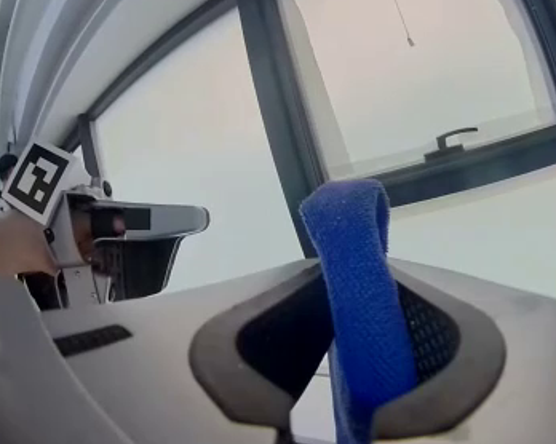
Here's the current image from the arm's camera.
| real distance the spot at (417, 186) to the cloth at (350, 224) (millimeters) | 618 |
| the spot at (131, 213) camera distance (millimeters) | 211 |
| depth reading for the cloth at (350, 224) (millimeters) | 82 |
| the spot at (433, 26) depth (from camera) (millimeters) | 431 |
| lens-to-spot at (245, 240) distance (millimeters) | 1067 |
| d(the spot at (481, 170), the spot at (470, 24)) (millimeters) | 439 |
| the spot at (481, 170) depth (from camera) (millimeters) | 473 |
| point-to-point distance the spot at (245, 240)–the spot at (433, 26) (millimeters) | 1051 |
